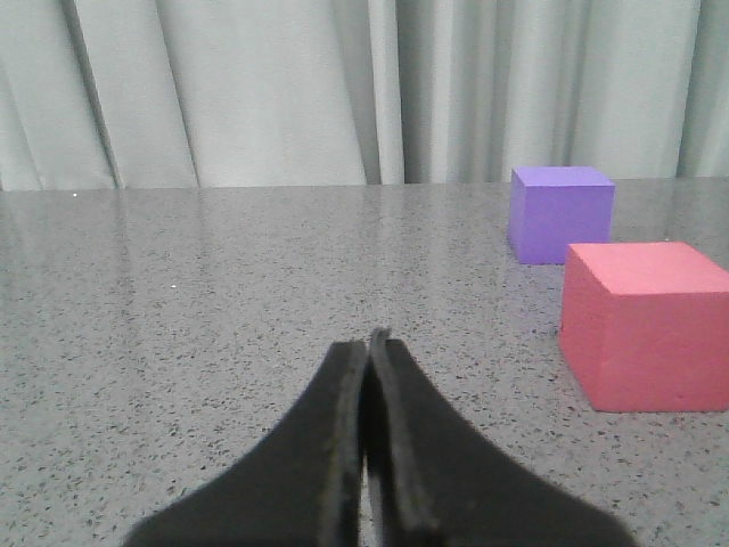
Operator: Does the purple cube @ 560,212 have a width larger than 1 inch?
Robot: yes
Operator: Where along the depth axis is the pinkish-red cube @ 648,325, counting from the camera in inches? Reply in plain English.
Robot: It's about 9.3 inches away.
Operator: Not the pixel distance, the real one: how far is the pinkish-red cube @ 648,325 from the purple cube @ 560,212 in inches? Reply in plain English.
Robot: Roughly 6.8 inches in a straight line.
